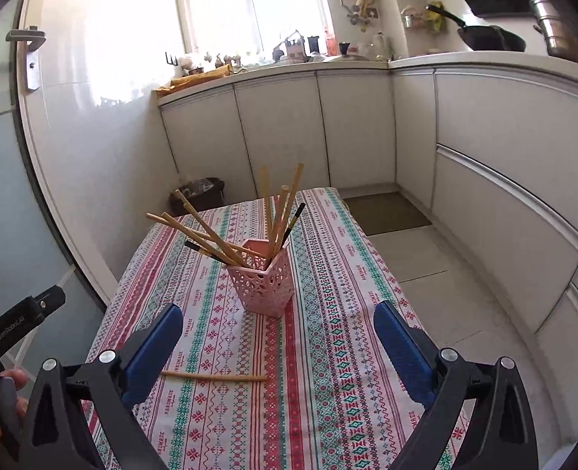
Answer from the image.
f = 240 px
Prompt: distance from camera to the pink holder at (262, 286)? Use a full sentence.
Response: Relative to the camera, the pink holder at (262, 286) sits at a depth of 13.2 in.

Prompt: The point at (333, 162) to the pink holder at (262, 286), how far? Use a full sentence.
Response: A straight line from the point at (333, 162) to the pink holder at (262, 286) would be 40.7 in long.

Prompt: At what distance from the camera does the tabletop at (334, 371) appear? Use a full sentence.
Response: The z-distance from the camera to the tabletop at (334, 371) is 10.7 in.

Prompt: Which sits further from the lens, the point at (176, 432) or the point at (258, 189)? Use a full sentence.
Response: Of the point at (258, 189) and the point at (176, 432), the more remote from the camera is the point at (258, 189).

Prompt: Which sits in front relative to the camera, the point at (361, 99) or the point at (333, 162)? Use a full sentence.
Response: From the camera's viewpoint, the closer of the point at (361, 99) and the point at (333, 162) is the point at (361, 99).

